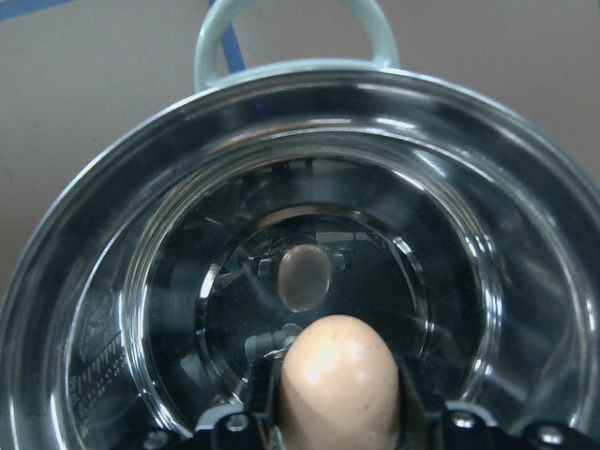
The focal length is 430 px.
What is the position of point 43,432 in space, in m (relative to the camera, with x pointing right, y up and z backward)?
(-0.094, -0.075, -0.156)

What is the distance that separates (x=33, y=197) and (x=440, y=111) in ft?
0.808

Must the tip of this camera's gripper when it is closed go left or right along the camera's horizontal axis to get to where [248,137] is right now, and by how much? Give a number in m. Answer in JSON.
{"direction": "left", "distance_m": 0.031}

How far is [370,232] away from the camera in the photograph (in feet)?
0.794

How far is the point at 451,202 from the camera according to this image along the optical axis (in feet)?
0.694

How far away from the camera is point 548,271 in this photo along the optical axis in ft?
0.599

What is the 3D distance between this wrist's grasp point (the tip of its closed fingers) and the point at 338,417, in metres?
0.027

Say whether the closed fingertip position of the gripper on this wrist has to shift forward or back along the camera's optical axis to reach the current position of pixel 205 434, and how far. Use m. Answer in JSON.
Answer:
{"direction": "back", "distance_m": 0.051}

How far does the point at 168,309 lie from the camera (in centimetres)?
23.2

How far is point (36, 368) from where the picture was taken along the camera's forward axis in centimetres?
15.5

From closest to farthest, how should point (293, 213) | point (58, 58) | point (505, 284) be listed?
point (505, 284) → point (293, 213) → point (58, 58)

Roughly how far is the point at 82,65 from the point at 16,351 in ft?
0.595

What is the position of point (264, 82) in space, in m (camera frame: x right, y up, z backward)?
(-0.013, 0.045, -0.139)

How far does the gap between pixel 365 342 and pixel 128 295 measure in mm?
129

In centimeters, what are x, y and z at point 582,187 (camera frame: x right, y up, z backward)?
(9.8, 1.3, -15.2)

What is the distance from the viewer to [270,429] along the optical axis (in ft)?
0.409

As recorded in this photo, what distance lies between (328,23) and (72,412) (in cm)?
24.4

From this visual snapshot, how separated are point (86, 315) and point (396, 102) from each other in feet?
0.475

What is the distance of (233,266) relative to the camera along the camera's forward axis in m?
0.240

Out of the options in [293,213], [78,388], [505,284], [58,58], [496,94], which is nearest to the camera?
[78,388]

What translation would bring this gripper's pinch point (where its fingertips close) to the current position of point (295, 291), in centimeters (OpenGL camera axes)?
(-1.6, 2.1, -8.3)

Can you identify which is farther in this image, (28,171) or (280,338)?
(28,171)

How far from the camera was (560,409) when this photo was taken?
0.187 m

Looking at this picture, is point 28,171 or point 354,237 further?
point 28,171

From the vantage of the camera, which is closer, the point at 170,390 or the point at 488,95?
the point at 170,390

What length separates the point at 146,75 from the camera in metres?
0.263

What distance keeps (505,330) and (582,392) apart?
0.043m
